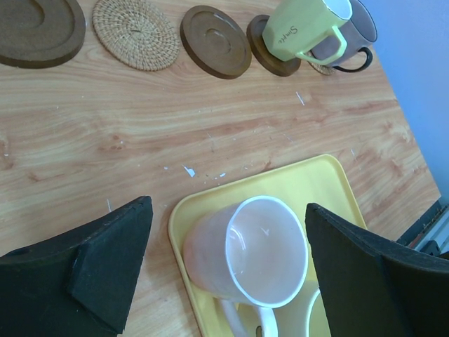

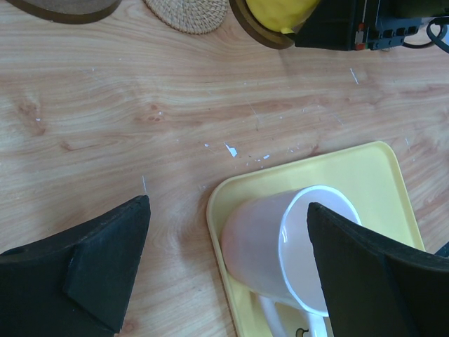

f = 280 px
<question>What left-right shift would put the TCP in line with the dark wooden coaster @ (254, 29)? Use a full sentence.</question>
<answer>The off-center distance of the dark wooden coaster @ (254, 29) from the gripper centerline is 24 millimeters to the right.</answer>
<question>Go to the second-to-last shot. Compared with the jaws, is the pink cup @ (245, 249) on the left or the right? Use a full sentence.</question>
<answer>Aligning the TCP with the pink cup @ (245, 249) requires a shift to the right.</answer>
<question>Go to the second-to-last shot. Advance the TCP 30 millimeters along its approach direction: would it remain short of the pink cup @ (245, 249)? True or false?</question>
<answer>true</answer>
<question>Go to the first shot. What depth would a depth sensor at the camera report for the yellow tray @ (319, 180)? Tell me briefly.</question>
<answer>The yellow tray @ (319, 180) is at a depth of 418 millimeters.</answer>
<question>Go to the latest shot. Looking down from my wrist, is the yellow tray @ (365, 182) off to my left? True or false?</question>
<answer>false</answer>
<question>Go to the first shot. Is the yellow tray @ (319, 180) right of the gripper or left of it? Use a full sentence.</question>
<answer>The side of the gripper that the yellow tray @ (319, 180) is on is the right.</answer>
